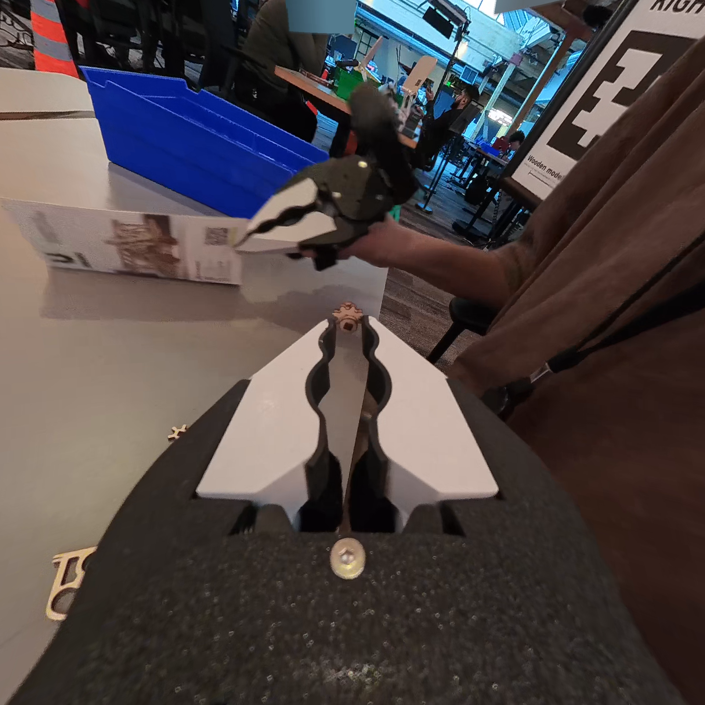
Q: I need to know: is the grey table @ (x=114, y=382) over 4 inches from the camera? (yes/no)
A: Yes.
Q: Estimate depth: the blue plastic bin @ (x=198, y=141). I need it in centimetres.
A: Its depth is about 38.9 centimetres.
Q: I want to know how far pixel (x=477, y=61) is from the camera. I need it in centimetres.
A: 490.9 centimetres from the camera.
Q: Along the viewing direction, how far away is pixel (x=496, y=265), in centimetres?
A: It's roughly 41.4 centimetres from the lens.
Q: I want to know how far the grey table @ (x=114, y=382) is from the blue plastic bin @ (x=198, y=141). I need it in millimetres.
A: Just about 345 millimetres.
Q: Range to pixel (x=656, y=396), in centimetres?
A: It's about 17.4 centimetres away.
